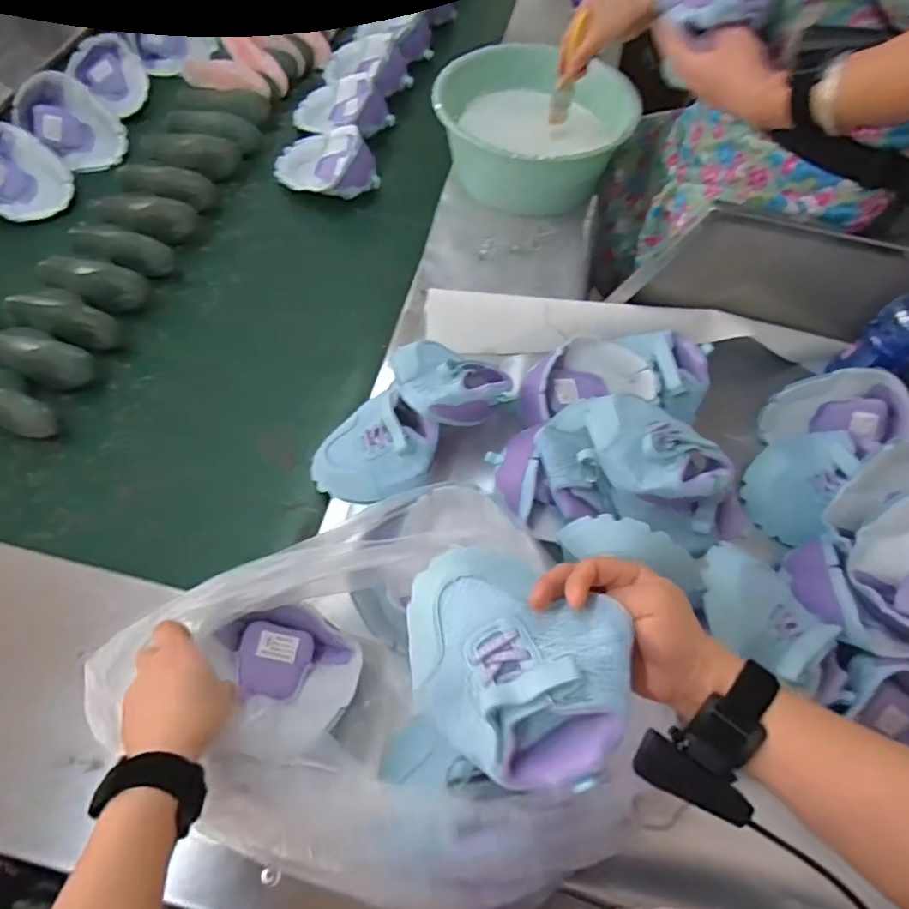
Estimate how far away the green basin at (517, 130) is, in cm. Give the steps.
Opposite edges: (432, 107), (641, 107)
True size ≈ 33.6 cm
Size in the image = 641 - 432 = 209 px
Focal length ≈ 590 px
Depth = focal length * true size / size in the image = 590 * 33.6 / 209 = 94.9 cm
